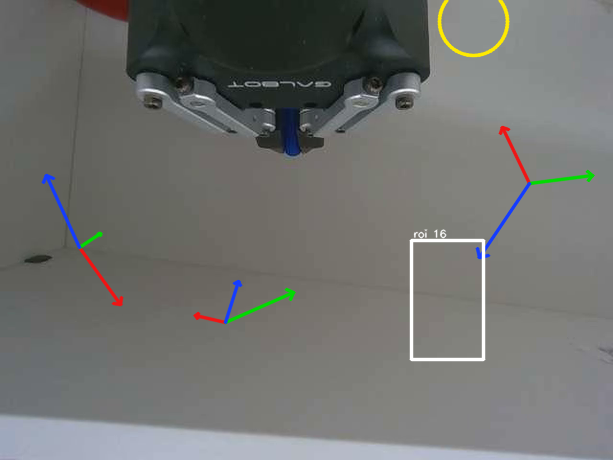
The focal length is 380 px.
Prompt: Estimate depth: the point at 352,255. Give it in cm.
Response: 38.4 cm

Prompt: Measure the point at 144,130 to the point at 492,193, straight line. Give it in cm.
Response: 35.2 cm

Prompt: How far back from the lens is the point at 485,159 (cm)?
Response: 38.4 cm

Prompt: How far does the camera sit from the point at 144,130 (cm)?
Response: 35.2 cm

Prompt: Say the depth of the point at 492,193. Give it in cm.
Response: 38.7 cm

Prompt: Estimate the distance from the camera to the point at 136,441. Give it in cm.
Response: 13.6 cm

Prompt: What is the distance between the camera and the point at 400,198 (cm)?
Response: 38.2 cm

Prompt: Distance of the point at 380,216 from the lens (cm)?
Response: 38.2 cm

